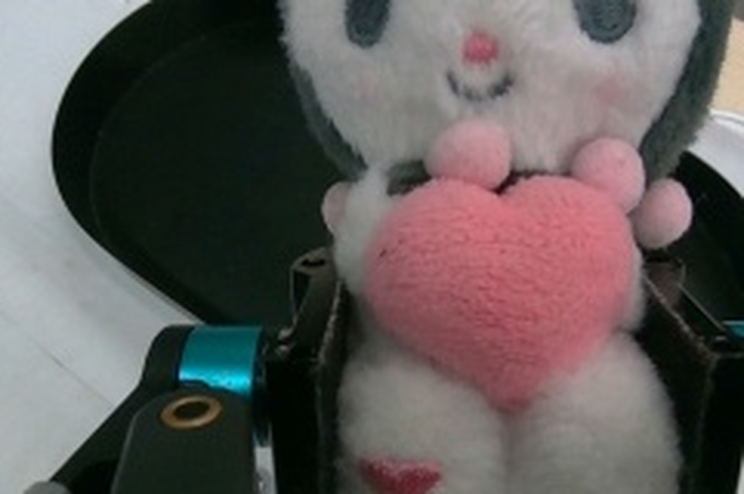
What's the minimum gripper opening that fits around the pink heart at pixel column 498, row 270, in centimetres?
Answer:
2.8
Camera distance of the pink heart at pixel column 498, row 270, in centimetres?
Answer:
7.3
